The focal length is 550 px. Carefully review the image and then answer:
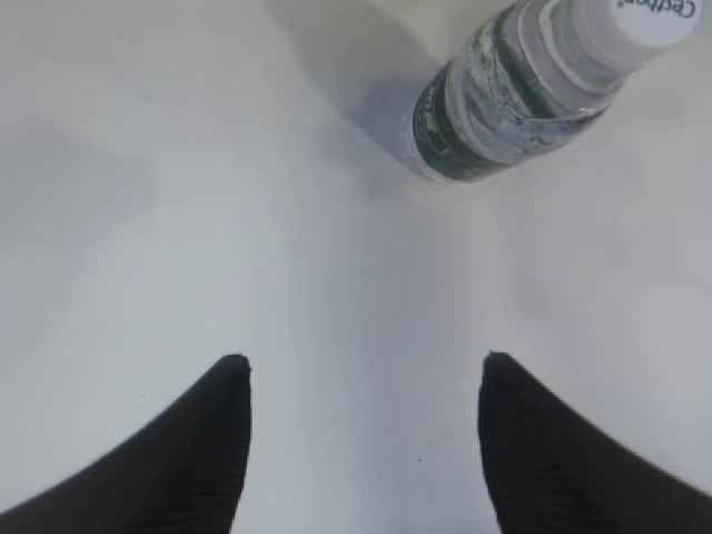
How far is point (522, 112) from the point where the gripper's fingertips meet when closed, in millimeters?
127

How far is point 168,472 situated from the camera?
75 mm

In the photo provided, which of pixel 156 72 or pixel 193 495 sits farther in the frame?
pixel 156 72

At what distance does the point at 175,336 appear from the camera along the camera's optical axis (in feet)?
0.945

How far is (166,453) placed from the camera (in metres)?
0.080

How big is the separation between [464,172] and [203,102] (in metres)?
0.143

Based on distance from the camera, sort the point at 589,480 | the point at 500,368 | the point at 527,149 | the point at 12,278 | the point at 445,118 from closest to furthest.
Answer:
the point at 589,480
the point at 500,368
the point at 527,149
the point at 445,118
the point at 12,278

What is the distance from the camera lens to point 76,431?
10.98 inches

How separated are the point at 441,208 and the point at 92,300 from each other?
0.633ft

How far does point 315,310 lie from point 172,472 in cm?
22.6

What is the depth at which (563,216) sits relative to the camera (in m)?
0.329

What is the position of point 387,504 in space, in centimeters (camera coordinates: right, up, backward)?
(1.7, -14.2, -30.7)

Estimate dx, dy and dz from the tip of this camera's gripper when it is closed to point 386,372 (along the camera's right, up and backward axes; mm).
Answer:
(15, -38, -187)

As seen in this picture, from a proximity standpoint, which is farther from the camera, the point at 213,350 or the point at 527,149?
the point at 213,350

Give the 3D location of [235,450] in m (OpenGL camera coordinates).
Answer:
(-0.023, -0.039, -0.106)

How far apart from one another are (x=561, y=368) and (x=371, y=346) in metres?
0.116

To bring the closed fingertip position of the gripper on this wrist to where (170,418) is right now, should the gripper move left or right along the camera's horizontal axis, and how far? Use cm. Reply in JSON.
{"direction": "left", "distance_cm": 3.3}

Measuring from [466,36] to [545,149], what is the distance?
13.4 centimetres

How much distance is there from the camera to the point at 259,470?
295 mm

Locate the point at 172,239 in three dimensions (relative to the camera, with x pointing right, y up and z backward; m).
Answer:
(-0.097, 0.005, -0.289)

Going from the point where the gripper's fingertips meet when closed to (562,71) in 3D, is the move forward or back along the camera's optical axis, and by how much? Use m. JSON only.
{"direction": "forward", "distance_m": 0.056}

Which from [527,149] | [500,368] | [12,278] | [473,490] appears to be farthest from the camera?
[473,490]

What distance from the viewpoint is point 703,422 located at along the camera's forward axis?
13.53 inches

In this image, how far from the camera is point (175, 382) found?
28.8cm

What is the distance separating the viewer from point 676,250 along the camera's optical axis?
342mm

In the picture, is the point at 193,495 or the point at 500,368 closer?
the point at 193,495

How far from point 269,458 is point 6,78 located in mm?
237
